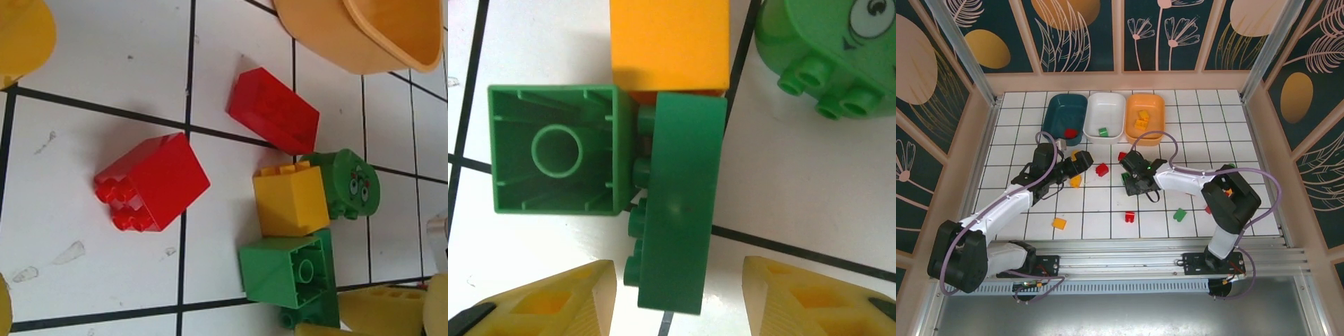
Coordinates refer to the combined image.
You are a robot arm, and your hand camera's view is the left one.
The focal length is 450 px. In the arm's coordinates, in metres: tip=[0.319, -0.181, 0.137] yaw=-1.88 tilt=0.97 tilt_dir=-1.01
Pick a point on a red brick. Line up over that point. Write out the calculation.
Red brick: at (150, 182)
Going straight down, the gripper lands at: (4, 263)
Error right in the picture: about 0.050 m
Error up in the picture: about 0.035 m
Picture right, in the arm's axes = (cos(yaw), sin(yaw)) = (cos(-1.88), sin(-1.88)) = (-0.304, -0.953)
Picture up, in the arm's axes = (-sin(yaw), cos(yaw)) = (0.953, -0.304)
Move = error right * picture right + error up * picture up = 0.050 * (-0.304, -0.953) + 0.035 * (0.953, -0.304) = (0.018, -0.058) m
Target = tip + move = (0.319, -0.181) + (0.018, -0.058) = (0.337, -0.239) m
Distance to move = sqrt(0.018^2 + (-0.058)^2) = 0.061 m
Lined up before the move (within 0.02 m)? 0.061 >= 0.02, so no
